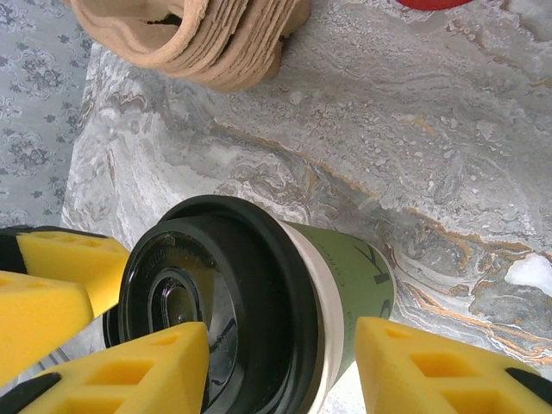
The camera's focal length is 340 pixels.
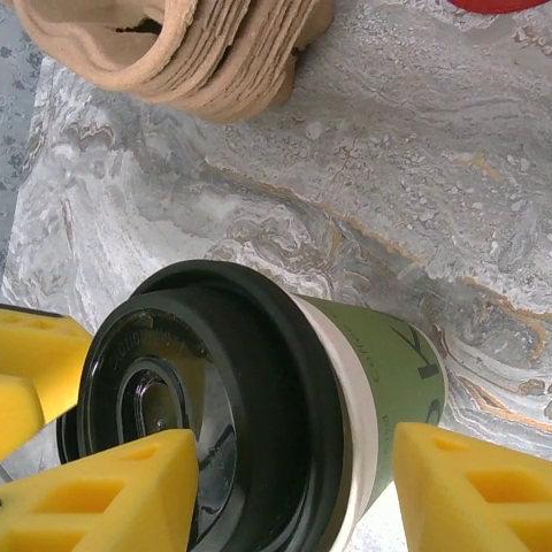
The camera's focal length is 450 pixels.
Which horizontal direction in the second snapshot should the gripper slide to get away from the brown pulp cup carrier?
right

